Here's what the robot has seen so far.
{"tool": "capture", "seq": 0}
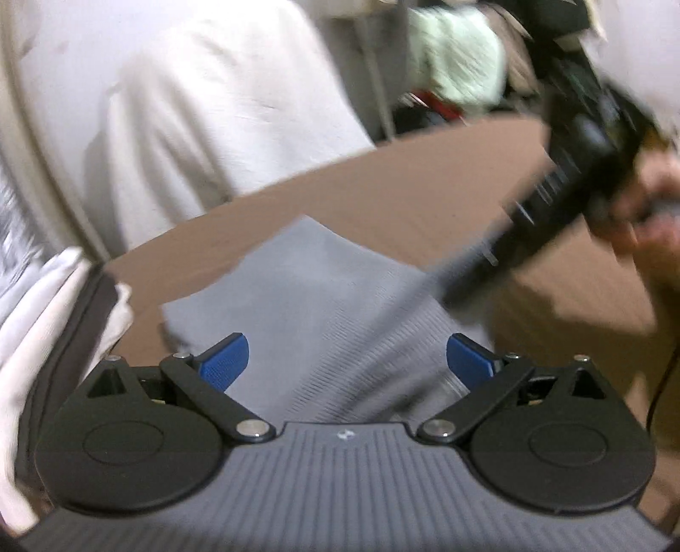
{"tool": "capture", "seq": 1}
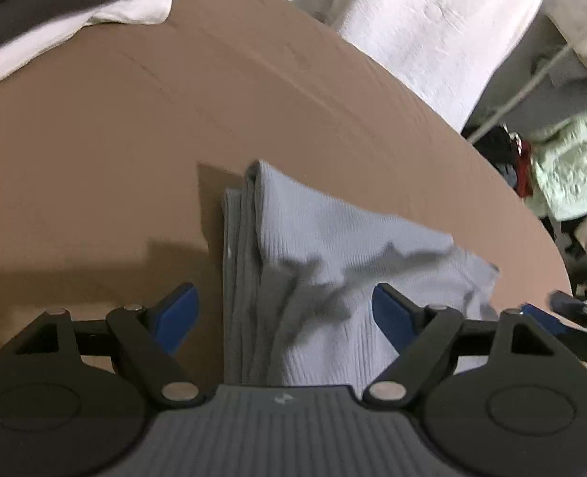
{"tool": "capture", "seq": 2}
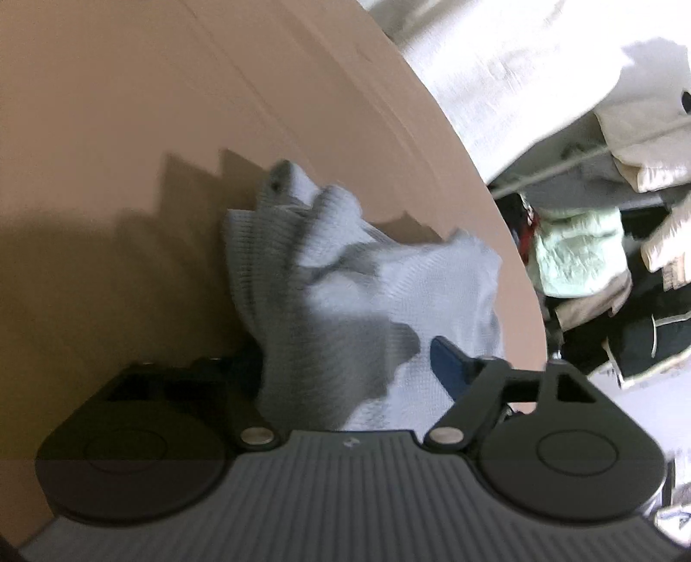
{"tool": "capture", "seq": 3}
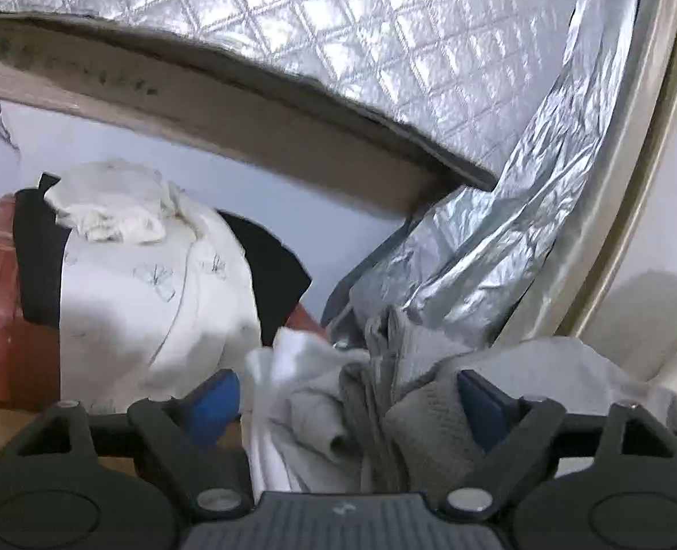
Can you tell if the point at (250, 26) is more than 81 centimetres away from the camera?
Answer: nope
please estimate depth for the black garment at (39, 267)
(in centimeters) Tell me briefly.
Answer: 33.4 centimetres, roughly.
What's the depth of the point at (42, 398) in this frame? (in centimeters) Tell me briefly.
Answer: It's 29.9 centimetres away.
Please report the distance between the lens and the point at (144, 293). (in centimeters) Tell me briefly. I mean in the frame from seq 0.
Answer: Around 38.6 centimetres.
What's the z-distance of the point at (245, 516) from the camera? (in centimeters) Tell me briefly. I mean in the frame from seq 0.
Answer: Its depth is about 4.0 centimetres.
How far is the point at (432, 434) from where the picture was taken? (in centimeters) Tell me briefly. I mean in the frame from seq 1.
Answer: 5.3 centimetres from the camera.
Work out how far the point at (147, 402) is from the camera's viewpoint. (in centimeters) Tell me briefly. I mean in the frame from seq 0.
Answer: Somewhere near 6.5 centimetres.
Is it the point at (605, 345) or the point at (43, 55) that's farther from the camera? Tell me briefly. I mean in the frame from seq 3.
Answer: I'd go with the point at (605, 345).
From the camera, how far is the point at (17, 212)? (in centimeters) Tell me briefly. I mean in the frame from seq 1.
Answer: Roughly 17.8 centimetres from the viewpoint.
